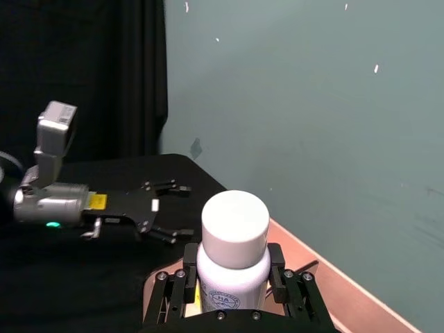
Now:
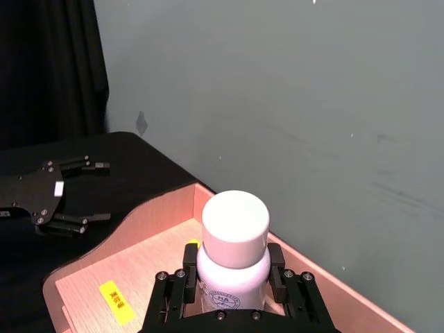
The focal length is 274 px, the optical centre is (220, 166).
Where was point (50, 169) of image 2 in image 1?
[148, 188]
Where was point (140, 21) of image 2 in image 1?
[209, 62]
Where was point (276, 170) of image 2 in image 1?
[325, 206]
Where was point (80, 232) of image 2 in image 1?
[171, 242]
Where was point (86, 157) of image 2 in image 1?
[172, 181]
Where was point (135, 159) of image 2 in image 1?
[190, 181]
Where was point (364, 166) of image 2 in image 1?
[412, 214]
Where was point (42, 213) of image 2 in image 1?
[144, 223]
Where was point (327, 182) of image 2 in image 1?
[374, 223]
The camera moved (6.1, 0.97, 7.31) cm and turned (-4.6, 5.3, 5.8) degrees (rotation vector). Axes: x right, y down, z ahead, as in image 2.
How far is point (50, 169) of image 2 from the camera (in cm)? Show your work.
Same point in image 1: (148, 188)
Lens distortion: small
Without the rotation = (148, 188) rotated by (4.6, -5.3, -5.8) degrees = (122, 175)
Disparity in x = 122 - 50 = 72 px
Pixels from centre = 122 - 220 = -98 px
Depth = (focal length * move right - pixels from centre * move ahead) / disparity = (274 * 6.1 - (-98) * 7.31) / 72 = (1671.4 - (-716.38)) / 72 = 2387.78 / 72 = 33.2 cm
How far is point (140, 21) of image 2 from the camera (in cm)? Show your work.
Same point in image 1: (209, 62)
Lens distortion: small
Without the rotation = (209, 62) rotated by (4.6, -5.3, -5.8) degrees = (171, 38)
Disparity in x = 171 - 140 = 31 px
Pixels from centre = 171 - 220 = -49 px
Depth = (focal length * move right - pixels from centre * move ahead) / disparity = (274 * 6.1 - (-49) * 7.31) / 31 = (1671.4 - (-358.19)) / 31 = 2029.59 / 31 = 65.5 cm
